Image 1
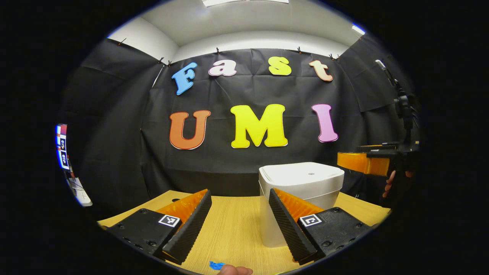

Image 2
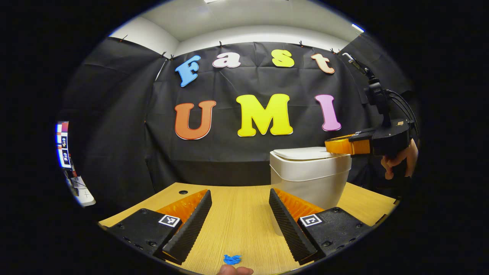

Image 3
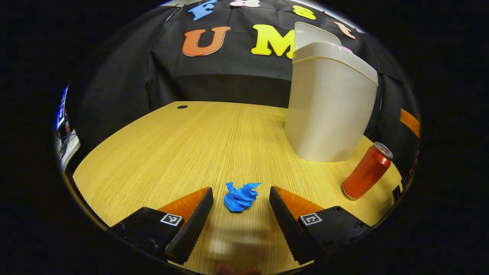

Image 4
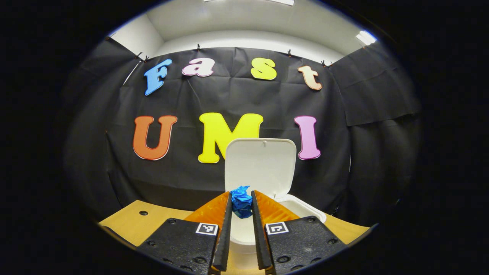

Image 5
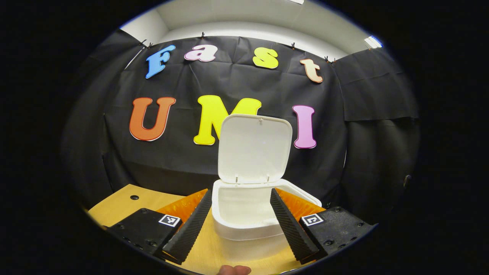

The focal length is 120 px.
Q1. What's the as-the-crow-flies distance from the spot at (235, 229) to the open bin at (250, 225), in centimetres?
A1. 2.1

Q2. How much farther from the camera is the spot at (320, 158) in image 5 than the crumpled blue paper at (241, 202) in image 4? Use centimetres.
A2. 51.7

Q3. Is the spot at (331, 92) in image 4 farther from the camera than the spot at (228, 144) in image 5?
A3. yes

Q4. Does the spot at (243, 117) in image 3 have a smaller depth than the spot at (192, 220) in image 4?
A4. no

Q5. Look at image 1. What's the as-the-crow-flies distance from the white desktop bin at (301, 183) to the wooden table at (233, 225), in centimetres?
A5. 34.3

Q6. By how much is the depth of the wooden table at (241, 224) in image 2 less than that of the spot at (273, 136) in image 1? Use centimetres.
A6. 39.2

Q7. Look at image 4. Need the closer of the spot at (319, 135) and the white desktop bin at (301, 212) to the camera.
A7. white desktop bin at (301, 212)

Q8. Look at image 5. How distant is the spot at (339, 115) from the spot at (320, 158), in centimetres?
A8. 37.6

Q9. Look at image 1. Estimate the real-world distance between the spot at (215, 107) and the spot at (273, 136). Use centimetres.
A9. 40.3

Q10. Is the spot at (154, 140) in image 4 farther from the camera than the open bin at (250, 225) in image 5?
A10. yes

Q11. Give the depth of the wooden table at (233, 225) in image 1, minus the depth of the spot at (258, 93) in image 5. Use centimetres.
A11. -30.6

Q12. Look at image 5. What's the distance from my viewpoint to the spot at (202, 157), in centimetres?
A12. 57.5

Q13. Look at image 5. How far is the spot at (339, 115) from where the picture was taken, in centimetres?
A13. 63.1

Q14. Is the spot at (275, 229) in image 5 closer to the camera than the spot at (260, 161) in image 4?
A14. yes

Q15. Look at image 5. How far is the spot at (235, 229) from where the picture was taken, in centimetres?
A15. 11.9

